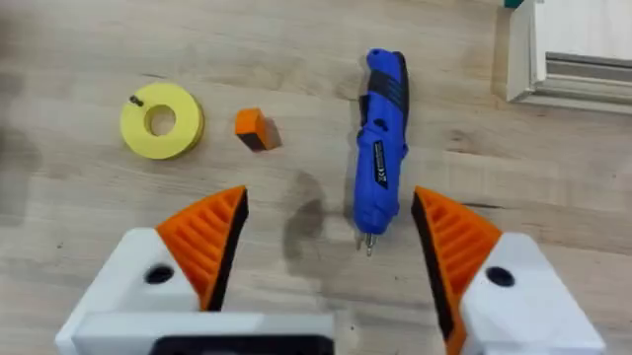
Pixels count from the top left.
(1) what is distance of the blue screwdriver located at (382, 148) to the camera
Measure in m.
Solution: 0.380
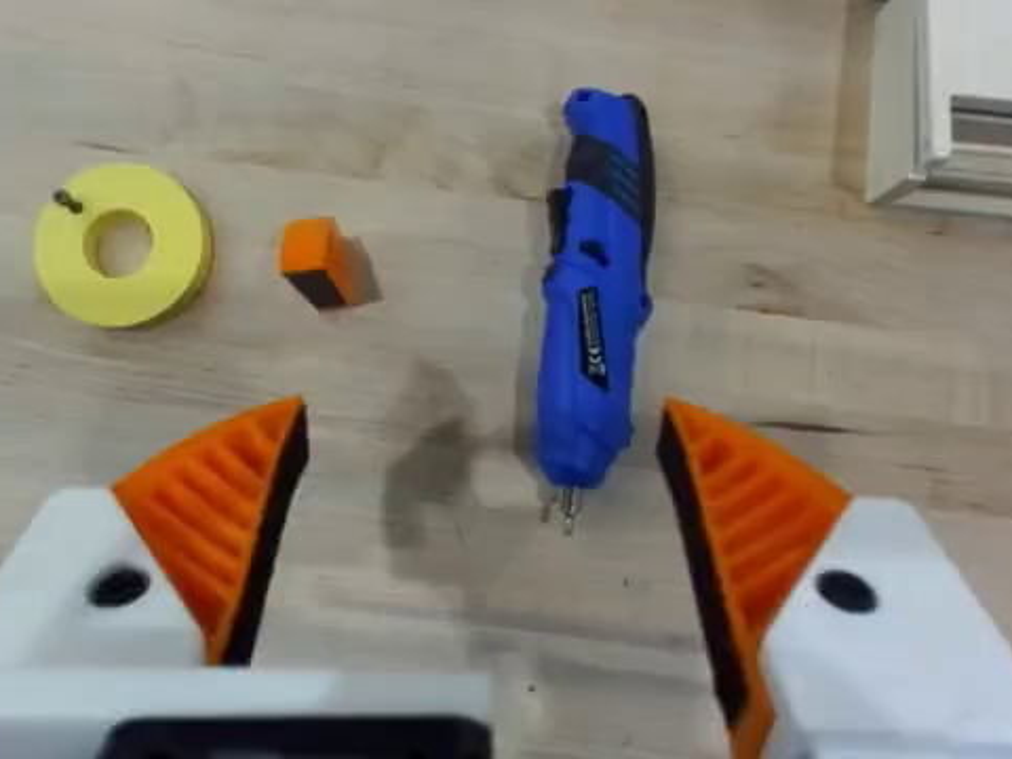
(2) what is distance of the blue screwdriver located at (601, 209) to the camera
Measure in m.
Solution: 0.388
